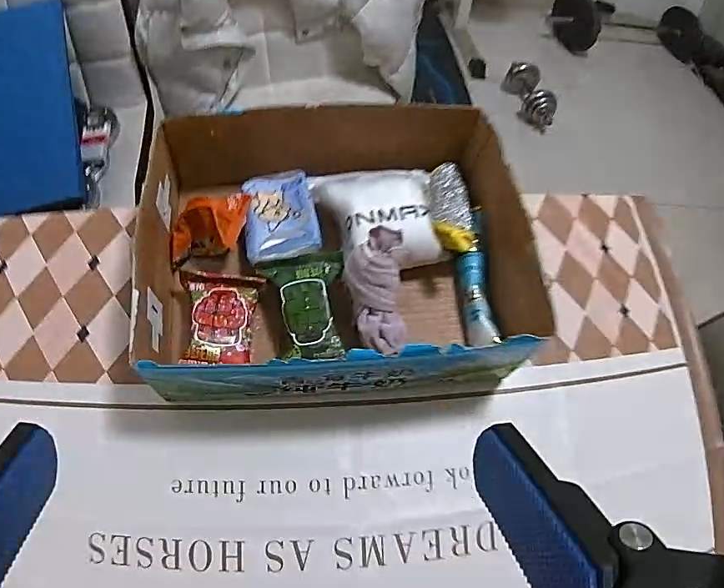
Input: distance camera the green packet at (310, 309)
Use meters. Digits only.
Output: 0.410
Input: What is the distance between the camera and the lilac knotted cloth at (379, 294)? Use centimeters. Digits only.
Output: 41.2
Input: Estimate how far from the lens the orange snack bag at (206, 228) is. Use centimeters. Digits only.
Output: 43.0
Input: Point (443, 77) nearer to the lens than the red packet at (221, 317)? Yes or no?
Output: no
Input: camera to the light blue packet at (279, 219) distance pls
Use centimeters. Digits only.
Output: 46.0
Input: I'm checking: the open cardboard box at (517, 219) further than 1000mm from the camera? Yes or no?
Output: no
